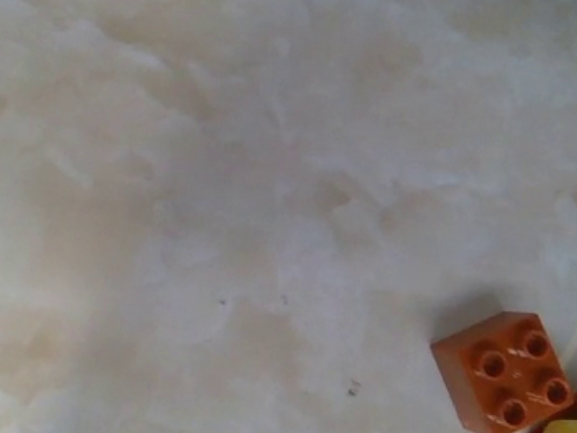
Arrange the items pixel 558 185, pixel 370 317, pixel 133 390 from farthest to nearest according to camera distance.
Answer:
1. pixel 558 185
2. pixel 370 317
3. pixel 133 390

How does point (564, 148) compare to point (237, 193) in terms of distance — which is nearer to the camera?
point (237, 193)

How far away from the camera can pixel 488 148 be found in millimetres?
243

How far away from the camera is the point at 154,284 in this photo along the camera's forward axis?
8.26 inches

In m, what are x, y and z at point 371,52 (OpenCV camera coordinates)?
(0.030, -0.059, 0.237)

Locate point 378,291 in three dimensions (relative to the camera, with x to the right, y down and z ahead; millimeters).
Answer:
(31, 26, 227)

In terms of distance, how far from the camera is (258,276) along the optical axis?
8.59 inches

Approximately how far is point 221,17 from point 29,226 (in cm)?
9.9

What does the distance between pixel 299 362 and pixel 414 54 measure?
11.9 centimetres

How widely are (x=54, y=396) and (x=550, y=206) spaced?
188 millimetres

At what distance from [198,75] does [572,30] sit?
0.15 m

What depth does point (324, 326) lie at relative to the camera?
0.727 feet

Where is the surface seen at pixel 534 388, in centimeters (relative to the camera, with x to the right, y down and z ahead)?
(7.8, 5.5, 21.4)

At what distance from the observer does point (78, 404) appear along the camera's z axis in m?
0.20

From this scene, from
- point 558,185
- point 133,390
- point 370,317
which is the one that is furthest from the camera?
point 558,185

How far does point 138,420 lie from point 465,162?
14.6 cm

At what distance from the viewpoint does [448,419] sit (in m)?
0.23

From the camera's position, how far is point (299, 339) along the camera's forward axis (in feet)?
0.72

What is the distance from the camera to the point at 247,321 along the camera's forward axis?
216 mm

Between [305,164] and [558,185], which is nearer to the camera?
[305,164]

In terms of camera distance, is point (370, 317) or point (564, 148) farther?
point (564, 148)

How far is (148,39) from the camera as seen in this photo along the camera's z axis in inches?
8.61

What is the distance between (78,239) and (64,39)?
6.9cm
